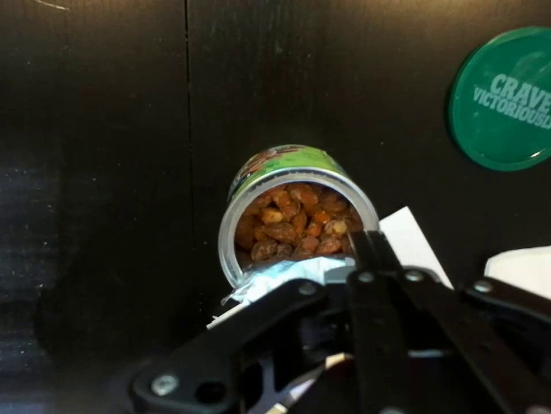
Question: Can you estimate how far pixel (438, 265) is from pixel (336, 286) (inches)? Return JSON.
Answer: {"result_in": 7.8}

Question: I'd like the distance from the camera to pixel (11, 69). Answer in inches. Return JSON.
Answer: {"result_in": 9.8}

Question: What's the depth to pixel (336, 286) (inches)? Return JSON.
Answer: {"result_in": 5.1}

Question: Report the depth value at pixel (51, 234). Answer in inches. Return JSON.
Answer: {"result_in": 11.1}

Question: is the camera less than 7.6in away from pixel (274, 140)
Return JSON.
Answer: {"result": false}

